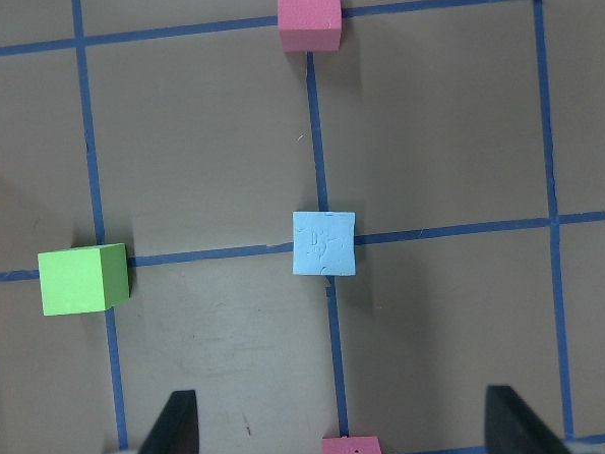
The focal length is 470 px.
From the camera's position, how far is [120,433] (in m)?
0.52

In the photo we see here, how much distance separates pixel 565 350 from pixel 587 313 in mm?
46

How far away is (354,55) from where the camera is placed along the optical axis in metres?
0.50

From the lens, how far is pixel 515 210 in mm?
498

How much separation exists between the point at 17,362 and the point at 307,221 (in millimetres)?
359

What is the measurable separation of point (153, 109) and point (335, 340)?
315 millimetres

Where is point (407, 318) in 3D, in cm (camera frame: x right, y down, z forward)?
(11.2, 9.8, 50.5)

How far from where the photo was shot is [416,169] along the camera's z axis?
1.637 feet

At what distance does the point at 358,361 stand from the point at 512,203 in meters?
0.24

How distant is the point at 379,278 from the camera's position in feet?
1.65

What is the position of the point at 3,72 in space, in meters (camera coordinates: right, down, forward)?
(-0.322, -0.166, 0.504)

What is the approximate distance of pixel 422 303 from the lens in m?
0.50

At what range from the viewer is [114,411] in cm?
51.5

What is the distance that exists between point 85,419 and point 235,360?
0.18 m

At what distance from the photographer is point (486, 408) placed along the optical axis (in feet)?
0.47

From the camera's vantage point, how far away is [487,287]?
0.50 metres

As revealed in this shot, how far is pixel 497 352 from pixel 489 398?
0.40 metres

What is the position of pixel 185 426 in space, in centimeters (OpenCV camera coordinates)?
(-3.3, 5.6, 13.2)
